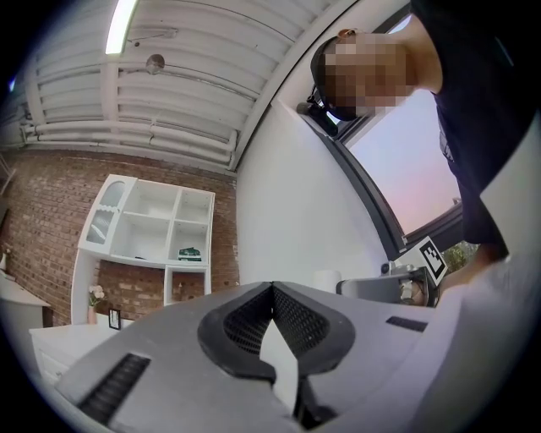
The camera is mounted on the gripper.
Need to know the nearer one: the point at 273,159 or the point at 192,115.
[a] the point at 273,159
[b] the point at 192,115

a

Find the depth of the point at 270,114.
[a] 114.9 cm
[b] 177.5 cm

a

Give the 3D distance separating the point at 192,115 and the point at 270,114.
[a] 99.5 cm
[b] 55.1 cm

a

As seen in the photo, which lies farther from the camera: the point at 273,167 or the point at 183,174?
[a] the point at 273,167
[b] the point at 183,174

b

